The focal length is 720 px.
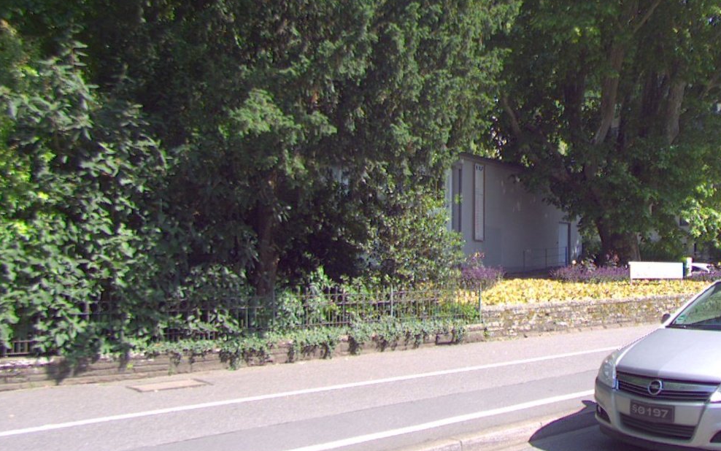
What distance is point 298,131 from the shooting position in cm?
861

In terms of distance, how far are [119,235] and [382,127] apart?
136 inches

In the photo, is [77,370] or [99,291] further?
[99,291]

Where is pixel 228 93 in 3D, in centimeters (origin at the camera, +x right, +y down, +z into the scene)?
(-165, -161, 963)

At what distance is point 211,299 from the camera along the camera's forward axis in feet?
31.7

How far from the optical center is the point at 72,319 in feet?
28.3

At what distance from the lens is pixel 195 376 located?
29.6ft

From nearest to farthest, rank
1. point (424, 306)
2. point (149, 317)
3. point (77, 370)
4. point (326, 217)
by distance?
point (77, 370), point (149, 317), point (424, 306), point (326, 217)

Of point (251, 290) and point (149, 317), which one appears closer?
point (149, 317)

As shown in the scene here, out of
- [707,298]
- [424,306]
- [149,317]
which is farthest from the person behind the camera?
[424,306]

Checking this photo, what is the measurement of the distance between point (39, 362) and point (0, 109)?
108 inches

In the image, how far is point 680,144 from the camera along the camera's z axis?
89.4 feet

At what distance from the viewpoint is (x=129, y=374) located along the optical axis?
8.91 metres

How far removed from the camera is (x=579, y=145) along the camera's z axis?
28.2 metres

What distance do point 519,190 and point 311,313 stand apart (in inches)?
900

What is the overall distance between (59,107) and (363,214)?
5.18 metres

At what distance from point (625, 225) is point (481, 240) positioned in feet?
19.8

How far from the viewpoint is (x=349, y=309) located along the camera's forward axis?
429 inches

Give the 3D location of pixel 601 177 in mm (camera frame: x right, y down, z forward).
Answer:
(9652, -1853, 28088)

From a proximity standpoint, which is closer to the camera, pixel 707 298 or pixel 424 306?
pixel 707 298

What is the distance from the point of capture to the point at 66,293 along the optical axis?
28.2 feet

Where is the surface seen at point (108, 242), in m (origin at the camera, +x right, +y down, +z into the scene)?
(-2.93, 0.21, 8.99)

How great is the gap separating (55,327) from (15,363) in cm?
53
